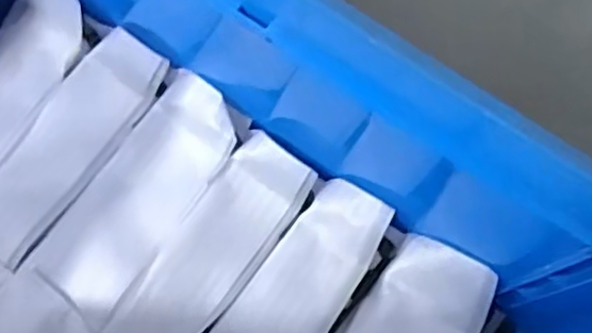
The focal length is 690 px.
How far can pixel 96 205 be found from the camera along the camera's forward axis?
0.619 metres

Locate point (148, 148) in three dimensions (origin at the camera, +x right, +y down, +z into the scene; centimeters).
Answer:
(-13.2, -1.6, 62.0)

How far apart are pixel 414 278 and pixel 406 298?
0.061 feet

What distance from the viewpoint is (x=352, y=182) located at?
0.601 metres

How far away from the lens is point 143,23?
642 mm

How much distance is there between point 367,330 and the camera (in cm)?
57.8

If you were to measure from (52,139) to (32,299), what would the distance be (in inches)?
5.78

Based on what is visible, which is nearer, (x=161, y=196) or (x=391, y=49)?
(x=391, y=49)

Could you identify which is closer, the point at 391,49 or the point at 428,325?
the point at 391,49

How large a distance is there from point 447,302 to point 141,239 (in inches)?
10.60

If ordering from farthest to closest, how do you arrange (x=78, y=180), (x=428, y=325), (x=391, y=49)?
(x=78, y=180) → (x=428, y=325) → (x=391, y=49)

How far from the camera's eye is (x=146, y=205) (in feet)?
2.008

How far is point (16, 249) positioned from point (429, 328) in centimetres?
36.5

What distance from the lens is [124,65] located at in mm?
634

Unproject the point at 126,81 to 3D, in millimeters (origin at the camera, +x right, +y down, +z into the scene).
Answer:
(-155, -78, 634)

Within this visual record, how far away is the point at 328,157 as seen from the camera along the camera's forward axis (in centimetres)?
60.9

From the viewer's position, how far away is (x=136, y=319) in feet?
1.935

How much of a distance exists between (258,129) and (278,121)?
0.87 inches

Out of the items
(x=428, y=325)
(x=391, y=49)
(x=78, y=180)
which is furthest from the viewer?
(x=78, y=180)

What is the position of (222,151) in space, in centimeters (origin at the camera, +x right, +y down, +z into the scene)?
(-6.6, -1.3, 61.2)

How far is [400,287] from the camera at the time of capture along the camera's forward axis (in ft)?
1.908

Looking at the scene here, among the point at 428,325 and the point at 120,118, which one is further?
the point at 120,118

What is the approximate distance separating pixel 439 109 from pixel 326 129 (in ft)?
0.776
